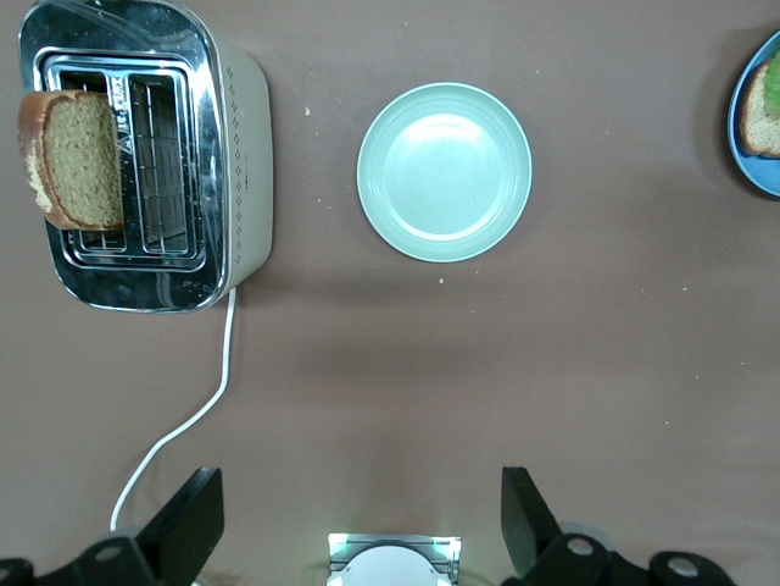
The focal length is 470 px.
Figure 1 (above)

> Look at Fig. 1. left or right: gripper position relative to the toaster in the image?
right
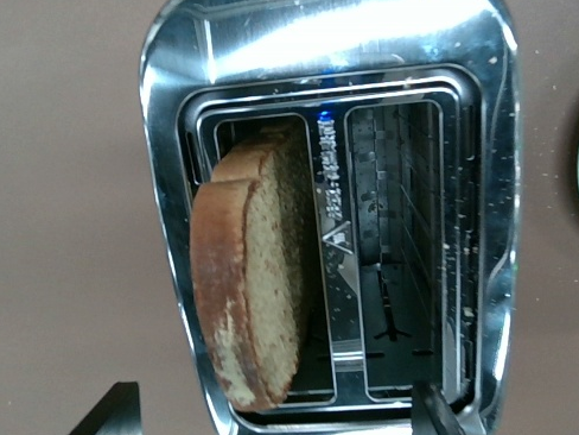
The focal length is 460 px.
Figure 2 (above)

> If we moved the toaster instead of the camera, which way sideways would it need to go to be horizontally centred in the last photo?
left
